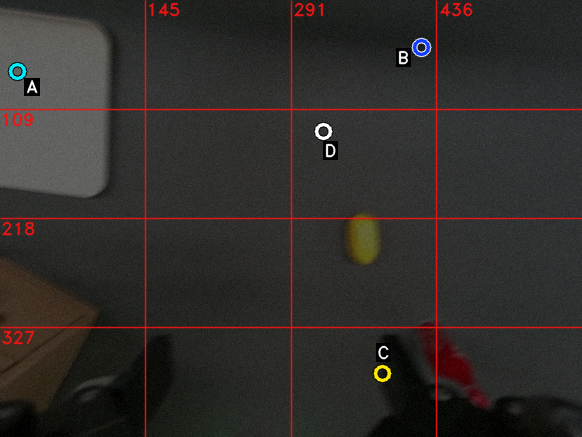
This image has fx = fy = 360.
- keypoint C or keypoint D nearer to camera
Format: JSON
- {"estimate": "keypoint C"}
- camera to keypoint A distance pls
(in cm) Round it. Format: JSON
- {"estimate_cm": 55}
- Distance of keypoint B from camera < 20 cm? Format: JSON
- {"estimate": false}
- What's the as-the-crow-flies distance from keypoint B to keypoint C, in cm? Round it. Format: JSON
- {"estimate_cm": 54}
